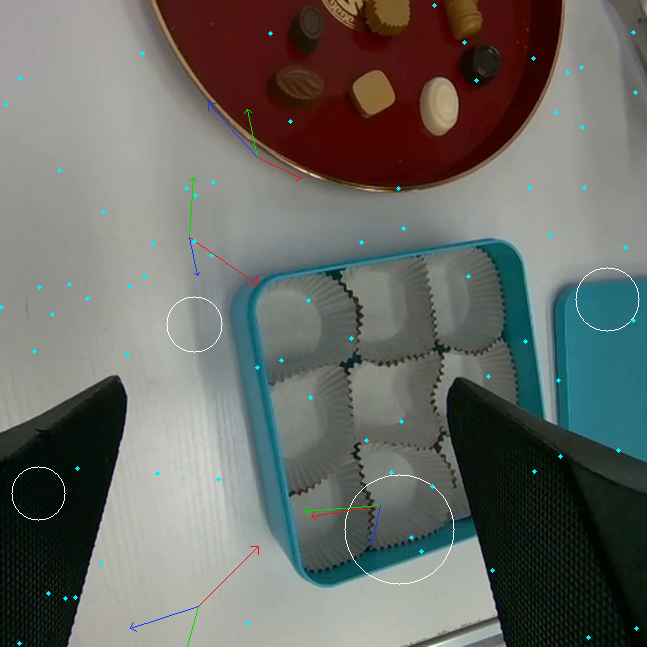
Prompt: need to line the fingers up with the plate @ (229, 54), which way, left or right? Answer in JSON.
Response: {"estimate": "left"}

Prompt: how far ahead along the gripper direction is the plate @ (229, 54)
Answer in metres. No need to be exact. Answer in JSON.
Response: {"estimate_m": 0.26}

